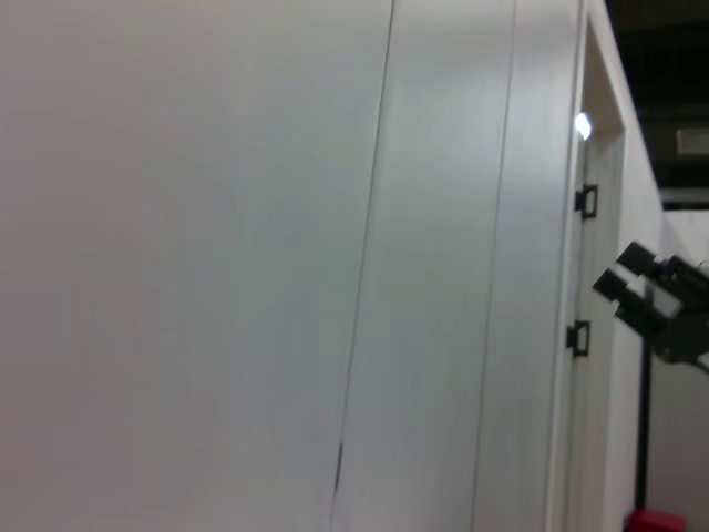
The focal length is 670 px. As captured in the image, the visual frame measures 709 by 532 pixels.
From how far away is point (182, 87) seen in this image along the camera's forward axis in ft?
1.40

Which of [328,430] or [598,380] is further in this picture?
[598,380]

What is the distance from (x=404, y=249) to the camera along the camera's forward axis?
68.6 cm

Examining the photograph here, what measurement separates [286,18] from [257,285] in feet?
0.66

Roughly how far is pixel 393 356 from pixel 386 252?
10.8cm

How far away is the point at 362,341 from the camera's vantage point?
62.5cm

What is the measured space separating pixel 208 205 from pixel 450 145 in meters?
0.39

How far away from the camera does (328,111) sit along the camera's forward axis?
22.05 inches

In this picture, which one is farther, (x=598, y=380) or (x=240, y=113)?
(x=598, y=380)

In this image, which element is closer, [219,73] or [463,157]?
[219,73]

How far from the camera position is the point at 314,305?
557mm

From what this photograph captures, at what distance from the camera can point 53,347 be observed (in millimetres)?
363

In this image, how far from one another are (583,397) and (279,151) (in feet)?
4.19

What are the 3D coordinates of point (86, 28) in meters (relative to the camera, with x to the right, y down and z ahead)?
(-0.141, -0.131, 0.371)

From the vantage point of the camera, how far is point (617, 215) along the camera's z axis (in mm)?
1592

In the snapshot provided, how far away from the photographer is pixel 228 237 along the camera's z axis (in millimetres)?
468

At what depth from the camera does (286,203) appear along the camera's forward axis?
519mm

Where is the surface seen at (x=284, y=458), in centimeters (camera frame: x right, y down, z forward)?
(-4.9, 14.9, 53.2)

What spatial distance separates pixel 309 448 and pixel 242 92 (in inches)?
11.39

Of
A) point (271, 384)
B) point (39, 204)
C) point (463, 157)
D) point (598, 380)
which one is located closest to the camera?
point (39, 204)

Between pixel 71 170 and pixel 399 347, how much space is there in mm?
401

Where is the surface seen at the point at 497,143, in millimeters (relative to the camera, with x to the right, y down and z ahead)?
(196, -164, 882)

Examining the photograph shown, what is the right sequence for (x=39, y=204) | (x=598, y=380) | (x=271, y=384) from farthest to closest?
(x=598, y=380), (x=271, y=384), (x=39, y=204)
